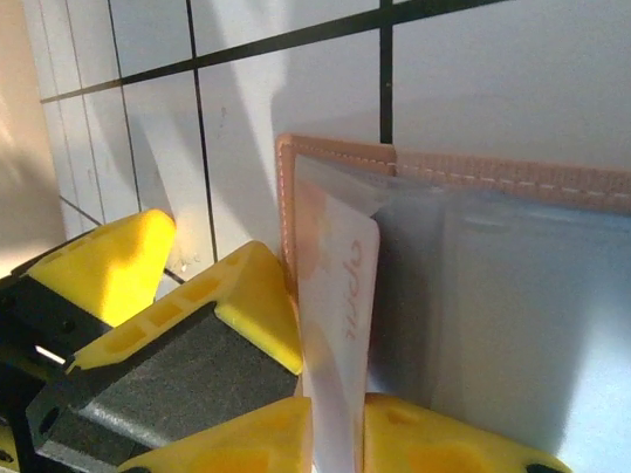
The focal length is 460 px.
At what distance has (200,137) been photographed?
0.599 ft

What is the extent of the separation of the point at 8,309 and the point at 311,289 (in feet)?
0.49

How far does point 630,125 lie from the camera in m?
0.06

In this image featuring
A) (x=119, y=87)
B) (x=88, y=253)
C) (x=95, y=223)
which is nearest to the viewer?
(x=88, y=253)

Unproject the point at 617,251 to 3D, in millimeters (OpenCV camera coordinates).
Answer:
(42, 2, 62)

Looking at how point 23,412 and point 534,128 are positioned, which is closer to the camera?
point 534,128

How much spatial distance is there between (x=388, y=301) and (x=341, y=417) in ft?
0.09

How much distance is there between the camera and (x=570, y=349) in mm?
70

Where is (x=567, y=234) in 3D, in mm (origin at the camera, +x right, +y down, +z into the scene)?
(37, 0, 68)

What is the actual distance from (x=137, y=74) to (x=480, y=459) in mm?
225

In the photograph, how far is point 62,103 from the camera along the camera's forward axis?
1.300 ft

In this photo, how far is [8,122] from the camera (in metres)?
0.55

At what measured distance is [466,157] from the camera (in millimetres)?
86

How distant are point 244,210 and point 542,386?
114mm

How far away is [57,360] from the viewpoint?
203 mm

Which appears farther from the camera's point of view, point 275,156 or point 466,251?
point 275,156

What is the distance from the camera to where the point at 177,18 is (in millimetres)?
178
